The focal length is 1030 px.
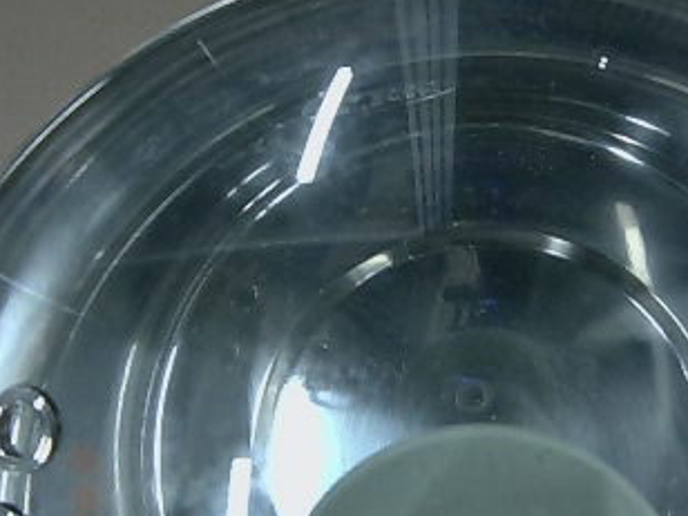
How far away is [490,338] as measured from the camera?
0.928ft

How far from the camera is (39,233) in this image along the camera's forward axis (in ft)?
0.697

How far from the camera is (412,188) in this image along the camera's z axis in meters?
0.262

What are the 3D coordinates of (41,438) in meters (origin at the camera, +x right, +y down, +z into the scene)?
(-0.064, 0.038, 0.226)

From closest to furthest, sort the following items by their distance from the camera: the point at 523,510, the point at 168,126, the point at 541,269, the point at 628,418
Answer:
the point at 523,510 < the point at 168,126 < the point at 628,418 < the point at 541,269

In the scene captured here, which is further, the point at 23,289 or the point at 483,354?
the point at 483,354

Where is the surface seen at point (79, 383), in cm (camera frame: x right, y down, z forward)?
(-5.7, 2.7, 23.1)

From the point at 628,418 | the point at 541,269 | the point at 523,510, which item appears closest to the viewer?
the point at 523,510

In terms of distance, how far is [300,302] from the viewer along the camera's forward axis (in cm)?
27.6

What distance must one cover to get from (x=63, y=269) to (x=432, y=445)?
0.303 feet

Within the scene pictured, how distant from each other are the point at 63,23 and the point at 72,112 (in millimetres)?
151

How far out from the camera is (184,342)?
0.260 meters

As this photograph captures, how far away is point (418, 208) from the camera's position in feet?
0.879

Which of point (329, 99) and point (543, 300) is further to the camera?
point (543, 300)

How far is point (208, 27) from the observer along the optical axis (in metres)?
0.199

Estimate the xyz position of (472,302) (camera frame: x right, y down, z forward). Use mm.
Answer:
(35, 12, 281)

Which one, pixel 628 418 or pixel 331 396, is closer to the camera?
pixel 628 418

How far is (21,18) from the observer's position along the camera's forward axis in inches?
13.57

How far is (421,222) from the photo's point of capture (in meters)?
0.271

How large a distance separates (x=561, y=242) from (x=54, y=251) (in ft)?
0.418

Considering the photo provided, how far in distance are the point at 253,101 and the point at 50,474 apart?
91 mm

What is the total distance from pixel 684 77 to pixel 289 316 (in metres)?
0.122

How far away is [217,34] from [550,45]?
0.218ft
